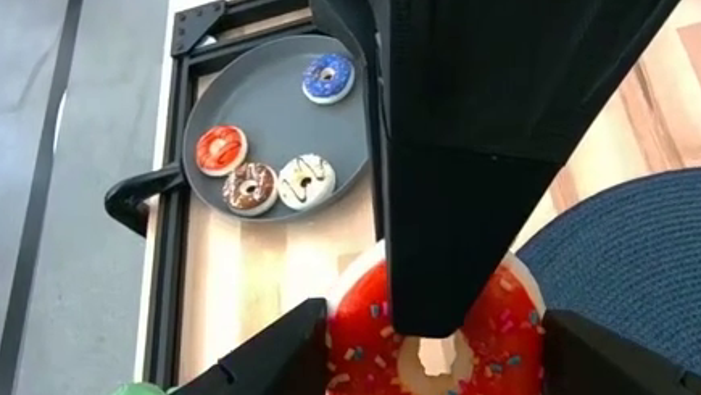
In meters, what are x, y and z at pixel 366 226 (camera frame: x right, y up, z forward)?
(0.014, -0.025, 0.432)

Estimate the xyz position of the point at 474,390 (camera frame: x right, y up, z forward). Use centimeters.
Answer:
(2.3, -3.6, 9.4)

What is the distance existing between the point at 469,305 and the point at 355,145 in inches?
14.95

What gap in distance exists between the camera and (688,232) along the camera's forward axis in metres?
0.347

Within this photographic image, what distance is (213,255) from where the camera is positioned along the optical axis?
46.6cm

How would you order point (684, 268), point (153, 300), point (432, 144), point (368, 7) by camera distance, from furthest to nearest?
point (153, 300), point (684, 268), point (368, 7), point (432, 144)

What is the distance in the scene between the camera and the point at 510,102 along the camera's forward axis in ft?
0.254

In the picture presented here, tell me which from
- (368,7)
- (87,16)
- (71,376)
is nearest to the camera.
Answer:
(368,7)

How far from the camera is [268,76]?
0.530m

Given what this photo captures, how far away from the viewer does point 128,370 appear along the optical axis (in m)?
1.452

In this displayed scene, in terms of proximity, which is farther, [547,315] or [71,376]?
[71,376]

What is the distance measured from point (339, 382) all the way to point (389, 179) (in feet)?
0.137

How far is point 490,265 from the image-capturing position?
8.6 cm

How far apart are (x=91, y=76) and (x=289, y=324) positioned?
2231 mm

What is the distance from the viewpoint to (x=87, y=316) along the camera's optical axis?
1.575 m

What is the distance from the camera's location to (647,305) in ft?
1.102

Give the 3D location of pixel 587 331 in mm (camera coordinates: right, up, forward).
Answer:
(41, -23, 86)

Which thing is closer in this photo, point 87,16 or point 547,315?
point 547,315

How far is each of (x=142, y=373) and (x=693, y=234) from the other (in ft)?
1.417

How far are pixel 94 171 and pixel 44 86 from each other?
534 millimetres

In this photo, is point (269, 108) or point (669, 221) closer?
point (669, 221)

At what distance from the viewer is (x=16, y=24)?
7.663ft
